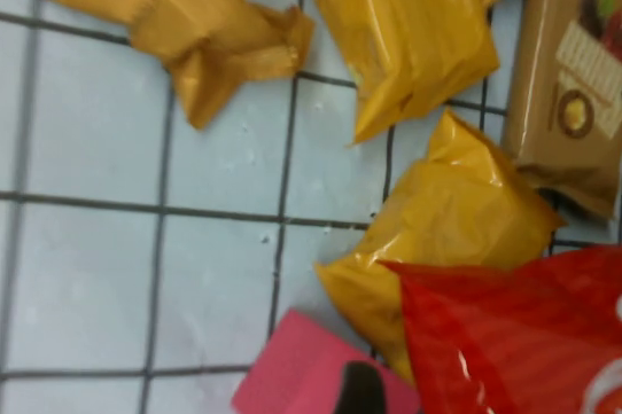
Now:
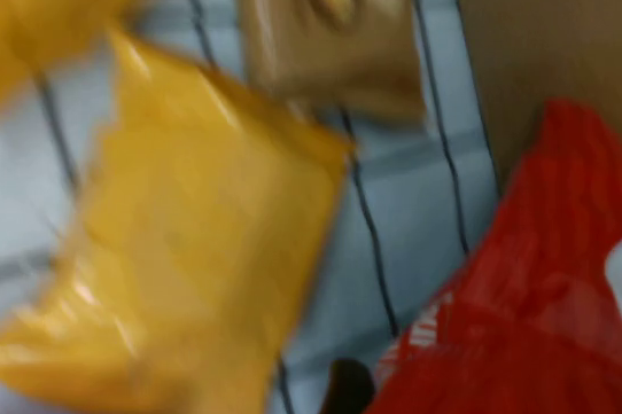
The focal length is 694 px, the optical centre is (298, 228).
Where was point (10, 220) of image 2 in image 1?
[352, 199]
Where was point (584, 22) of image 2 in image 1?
out of view
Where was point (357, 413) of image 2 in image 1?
on the gripper
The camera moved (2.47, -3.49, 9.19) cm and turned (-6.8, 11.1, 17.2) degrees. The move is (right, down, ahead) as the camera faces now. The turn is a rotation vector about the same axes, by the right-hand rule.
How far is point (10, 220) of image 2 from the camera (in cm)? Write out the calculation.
Match in image 1: (352, 199)
Lens distortion: small
Without the rotation = (352, 199) rotated by (6.8, -11.1, -17.2) degrees = (195, 122)
Disparity in x = 195 - 10 = 185 px
Pixels from centre = 195 - 298 = -103 px
Depth = (focal length · move right - pixels from centre · move ahead) / disparity = (694 · 2.47 - (-103) · 9.19) / 185 = (1714.18 - (-946.57)) / 185 = 2660.75 / 185 = 14.4 cm
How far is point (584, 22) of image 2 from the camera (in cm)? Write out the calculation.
Match in image 1: out of view, so can't triangulate
Depth ≈ 17.5 cm
